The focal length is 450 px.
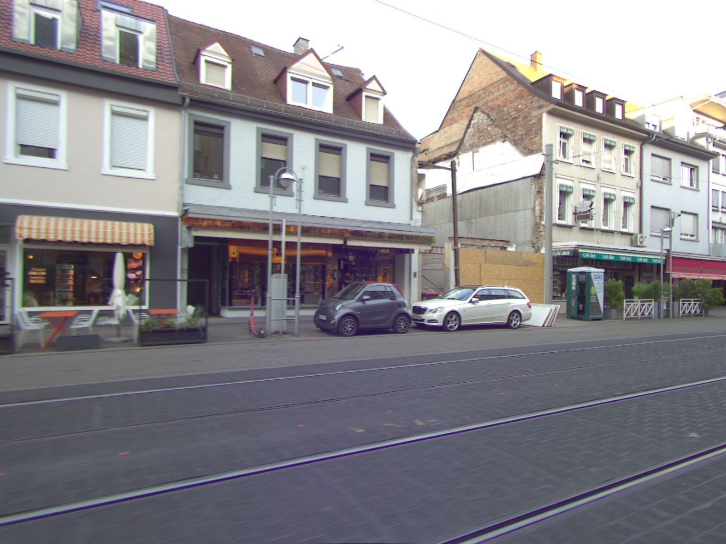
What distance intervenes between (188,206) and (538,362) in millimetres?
10460

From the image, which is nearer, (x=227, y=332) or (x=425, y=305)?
(x=227, y=332)

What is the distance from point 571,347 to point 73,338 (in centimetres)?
1075

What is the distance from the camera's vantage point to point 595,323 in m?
17.0

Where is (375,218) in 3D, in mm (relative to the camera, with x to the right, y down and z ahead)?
(493, -2097, 18308)

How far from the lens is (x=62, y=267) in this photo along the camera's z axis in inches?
680

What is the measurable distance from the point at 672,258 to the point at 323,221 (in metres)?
23.4

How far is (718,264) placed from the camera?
29.9 meters

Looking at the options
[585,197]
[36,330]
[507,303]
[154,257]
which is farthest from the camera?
[585,197]

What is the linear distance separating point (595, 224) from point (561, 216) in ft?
8.26

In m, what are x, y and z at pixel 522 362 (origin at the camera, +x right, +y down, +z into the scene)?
(2.74, 1.50, 7.62)

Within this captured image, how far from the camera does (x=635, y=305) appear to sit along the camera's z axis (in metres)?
23.3

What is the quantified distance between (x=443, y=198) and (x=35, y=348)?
2464 cm

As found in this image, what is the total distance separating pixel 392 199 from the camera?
18887 millimetres

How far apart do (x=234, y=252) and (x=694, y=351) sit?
13.1m

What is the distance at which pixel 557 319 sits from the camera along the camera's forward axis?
60.0ft

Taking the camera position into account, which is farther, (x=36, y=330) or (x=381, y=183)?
(x=381, y=183)

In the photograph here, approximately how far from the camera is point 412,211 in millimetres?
19328

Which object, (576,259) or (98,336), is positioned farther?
(576,259)

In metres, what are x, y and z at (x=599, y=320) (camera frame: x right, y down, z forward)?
(9.82, 1.95, 18.39)

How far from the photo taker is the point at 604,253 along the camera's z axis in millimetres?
23351

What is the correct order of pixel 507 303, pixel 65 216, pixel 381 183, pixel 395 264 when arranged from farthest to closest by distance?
1. pixel 381 183
2. pixel 395 264
3. pixel 507 303
4. pixel 65 216

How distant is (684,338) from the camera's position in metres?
11.2
